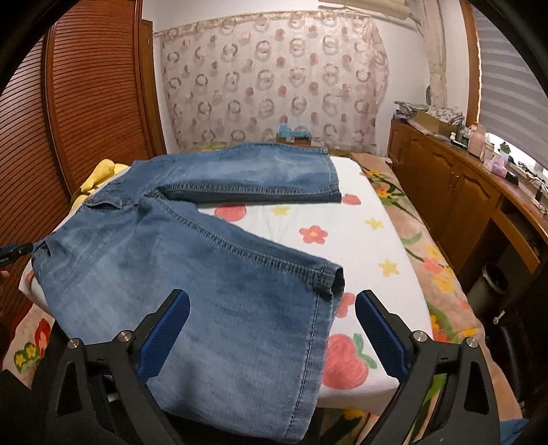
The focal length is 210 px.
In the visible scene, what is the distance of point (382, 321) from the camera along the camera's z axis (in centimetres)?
8.9

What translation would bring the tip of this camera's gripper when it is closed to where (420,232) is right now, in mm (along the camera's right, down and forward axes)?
(420, -39, 392)

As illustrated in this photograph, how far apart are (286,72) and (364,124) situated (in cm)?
88.9

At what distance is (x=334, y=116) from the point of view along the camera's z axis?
178.0cm

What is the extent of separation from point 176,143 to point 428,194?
7.985ft

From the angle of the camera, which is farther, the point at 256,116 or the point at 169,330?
the point at 256,116

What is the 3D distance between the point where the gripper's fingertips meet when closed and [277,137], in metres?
1.972

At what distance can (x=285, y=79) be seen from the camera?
5.318 ft

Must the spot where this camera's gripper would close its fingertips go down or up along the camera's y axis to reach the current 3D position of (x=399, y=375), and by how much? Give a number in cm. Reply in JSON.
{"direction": "down", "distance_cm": 2.0}

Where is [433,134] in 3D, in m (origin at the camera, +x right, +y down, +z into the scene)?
(1.189, -0.744, 1.169)

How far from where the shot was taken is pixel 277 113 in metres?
1.821

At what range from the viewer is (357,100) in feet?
5.420

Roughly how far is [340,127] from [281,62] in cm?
84.2

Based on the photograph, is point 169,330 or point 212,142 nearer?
point 169,330

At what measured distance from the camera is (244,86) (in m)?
1.683

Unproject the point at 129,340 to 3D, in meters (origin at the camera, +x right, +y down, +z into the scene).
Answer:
(-0.058, 0.043, 0.065)

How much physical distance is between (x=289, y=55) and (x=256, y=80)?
39.7 cm

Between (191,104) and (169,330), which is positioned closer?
(169,330)

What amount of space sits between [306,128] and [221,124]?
0.837 metres

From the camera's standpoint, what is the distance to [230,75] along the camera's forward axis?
1.618m

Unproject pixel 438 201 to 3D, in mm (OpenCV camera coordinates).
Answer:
(1121, -221, 1159)

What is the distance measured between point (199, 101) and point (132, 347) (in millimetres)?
2295

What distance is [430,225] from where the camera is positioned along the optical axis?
49.44 inches

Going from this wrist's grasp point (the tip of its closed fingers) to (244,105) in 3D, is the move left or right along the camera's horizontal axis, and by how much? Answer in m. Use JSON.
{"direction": "left", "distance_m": 0.290}

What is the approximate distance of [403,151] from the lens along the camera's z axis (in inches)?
62.52
